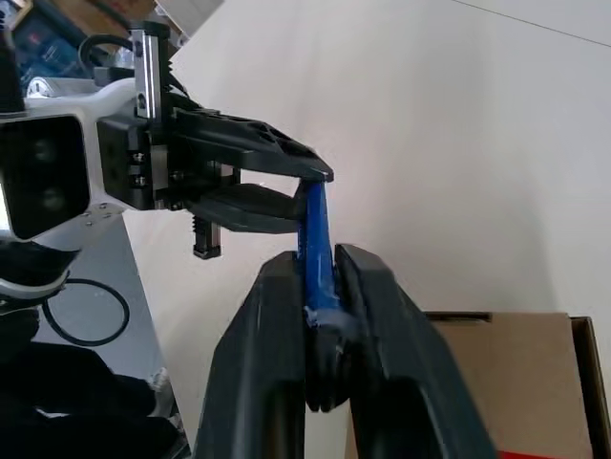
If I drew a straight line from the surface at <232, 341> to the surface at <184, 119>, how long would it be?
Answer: 11.9 cm
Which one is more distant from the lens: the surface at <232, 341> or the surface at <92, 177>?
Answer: the surface at <92, 177>
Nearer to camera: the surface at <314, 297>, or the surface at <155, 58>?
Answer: the surface at <314, 297>
